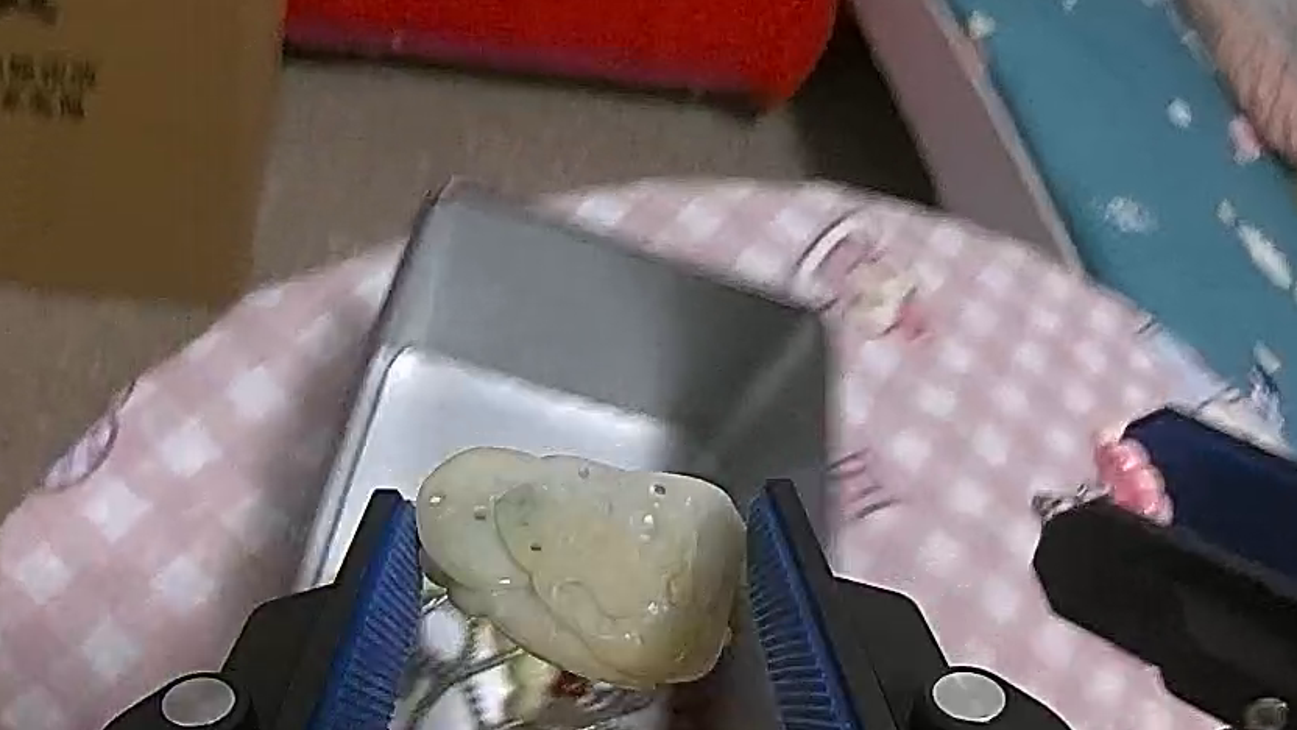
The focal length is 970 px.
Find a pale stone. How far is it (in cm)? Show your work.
Location: (593, 568)
Endpoints: (555, 668), (592, 461)
Span in pixels = √((592 - 555)² + (668 - 461)²) = 210 px
Physical span ≈ 2.8 cm
Depth = focal length × physical span / span in pixels = 970 × 2.8 / 210 = 12.9 cm
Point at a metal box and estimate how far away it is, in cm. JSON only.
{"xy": [593, 342], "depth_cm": 23.4}
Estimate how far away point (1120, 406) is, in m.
0.32
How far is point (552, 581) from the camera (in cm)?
11.8
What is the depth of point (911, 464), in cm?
27.6
